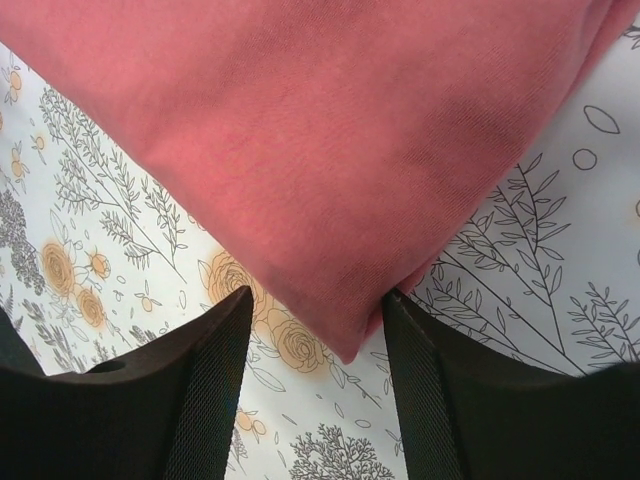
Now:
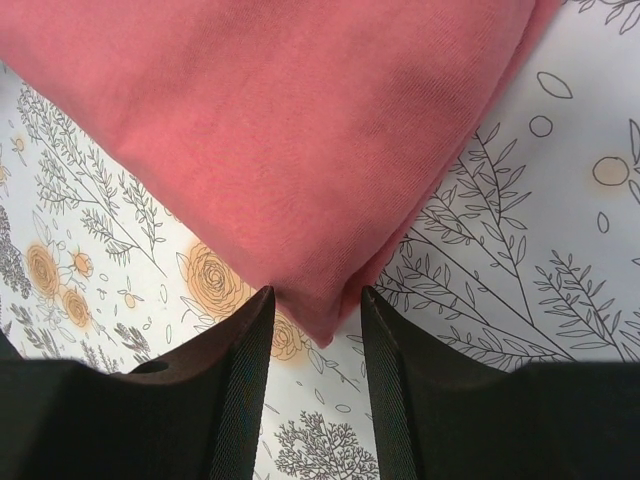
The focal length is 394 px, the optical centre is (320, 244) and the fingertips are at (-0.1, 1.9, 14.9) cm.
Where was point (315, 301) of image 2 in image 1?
[343, 318]
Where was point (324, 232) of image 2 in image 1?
[360, 254]
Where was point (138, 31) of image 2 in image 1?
[174, 41]
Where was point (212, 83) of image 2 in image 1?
[248, 97]
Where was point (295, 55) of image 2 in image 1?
[337, 75]
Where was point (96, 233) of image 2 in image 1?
[115, 235]
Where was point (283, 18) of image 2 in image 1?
[327, 37]
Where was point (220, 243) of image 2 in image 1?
[246, 254]
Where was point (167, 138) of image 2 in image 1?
[198, 149]
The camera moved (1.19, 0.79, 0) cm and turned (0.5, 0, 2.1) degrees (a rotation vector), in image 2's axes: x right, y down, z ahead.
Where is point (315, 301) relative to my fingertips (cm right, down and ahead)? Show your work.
In image 1: (343, 318)
Lens distortion: small
Corrected for the turn = (343, 318) rotated by (-0.5, 0, -2.1) degrees = (346, 321)
Parallax in x = 346 - 315 = 31 px
Pixels from centre = 346 - 320 = 26 px
Depth = (focal length × move right - pixels from centre × move ahead) / parallax = (394 × 1.19 - 26 × 0) / 31 = (468.86 - 0) / 31 = 468.86 / 31 = 15.1 cm
Right of the camera = (x - centre x) × depth / focal length = (315 - 320) × 15.1 / 394 = -0.2 cm
Down from the camera = (y - centre y) × depth / focal length = (301 - 244) × 15.1 / 394 = 2.2 cm
From the fingertips = (right, down, depth) - fingertips = (-0.2, 2.2, 15.1) - (-0.1, 1.9, 14.9) = (-0.1, 0.3, 0.2) cm
Between the fingers? yes
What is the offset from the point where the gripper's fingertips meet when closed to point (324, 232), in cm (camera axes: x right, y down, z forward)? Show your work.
In image 1: (360, 254)
Lens distortion: small
Corrected for the turn = (360, 254) rotated by (-0.5, 0, -2.1) degrees = (360, 256)
Parallax in x = 360 - 324 = 36 px
Pixels from centre = 360 - 320 = 40 px
Depth = (focal length × move right - pixels from centre × move ahead) / parallax = (394 × 1.19 - 40 × 0) / 36 = (468.86 - 0) / 36 = 468.86 / 36 = 13.0 cm
Right of the camera = (x - centre x) × depth / focal length = (324 - 320) × 13.0 / 394 = 0.1 cm
Down from the camera = (y - centre y) × depth / focal length = (232 - 244) × 13.0 / 394 = -0.4 cm
From the fingertips = (right, down, depth) - fingertips = (0.1, -0.4, 13.0) - (-0.1, 1.9, 14.9) = (0.2, -2.3, -1.9) cm
Between the fingers? no
